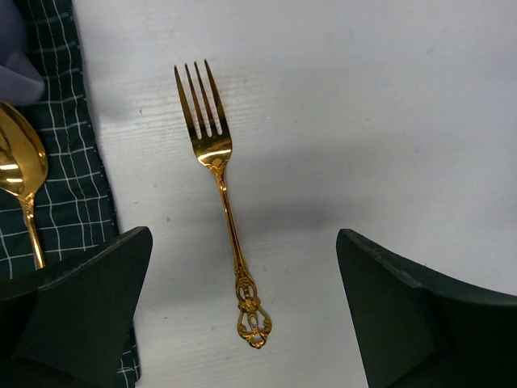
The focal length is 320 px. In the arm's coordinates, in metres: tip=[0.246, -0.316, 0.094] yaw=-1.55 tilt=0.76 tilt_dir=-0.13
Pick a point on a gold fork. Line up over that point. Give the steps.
Gold fork: pixel (212, 149)
Going straight down, the gripper lands at: (233, 209)
Offset right in the image ~ -0.013 m
Offset up in the image ~ 0.041 m
Image right, in the arm's axes = (cos(yaw), sin(yaw)) = (cos(-1.55), sin(-1.55)) = (0.021, -1.000)
Image up, in the arm's axes = (-sin(yaw), cos(yaw)) = (1.000, 0.021)
Move = offset right * image right + offset up * image up = -0.013 * (0.021, -1.000) + 0.041 * (1.000, 0.021) = (0.041, 0.014) m
Target = tip + move = (0.246, -0.316) + (0.041, 0.014) = (0.287, -0.302) m
Distance to move = sqrt(0.041**2 + 0.014**2) = 0.043 m
Already lined up (within 0.02 m)? 0.043 >= 0.02, so no
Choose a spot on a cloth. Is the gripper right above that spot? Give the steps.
Cloth: pixel (74, 216)
Going straight down, the gripper lands at: (233, 209)
Offset right in the image ~ -0.106 m
Offset up in the image ~ -0.003 m
Image right, in the arm's axes = (cos(yaw), sin(yaw)) = (cos(-1.55), sin(-1.55)) = (0.021, -1.000)
Image up, in the arm's axes = (-sin(yaw), cos(yaw)) = (1.000, 0.021)
Move = offset right * image right + offset up * image up = -0.106 * (0.021, -1.000) + (-0.003) * (1.000, 0.021) = (-0.005, 0.106) m
Target = tip + move = (0.246, -0.316) + (-0.005, 0.106) = (0.241, -0.210) m
Distance to move = sqrt((-0.005)**2 + 0.106**2) = 0.106 m
Lined up (within 0.02 m)? 0.106 >= 0.02, so no
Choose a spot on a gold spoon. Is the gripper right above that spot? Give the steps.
Gold spoon: pixel (24, 163)
Going straight down, the gripper lands at: (233, 209)
Offset right in the image ~ -0.127 m
Offset up in the image ~ 0.033 m
Image right, in the arm's axes = (cos(yaw), sin(yaw)) = (cos(-1.55), sin(-1.55)) = (0.021, -1.000)
Image up, in the arm's axes = (-sin(yaw), cos(yaw)) = (1.000, 0.021)
Move = offset right * image right + offset up * image up = -0.127 * (0.021, -1.000) + 0.033 * (1.000, 0.021) = (0.030, 0.128) m
Target = tip + move = (0.246, -0.316) + (0.030, 0.128) = (0.276, -0.188) m
Distance to move = sqrt(0.030**2 + 0.128**2) = 0.131 m
Lined up (within 0.02 m)? 0.131 >= 0.02, so no
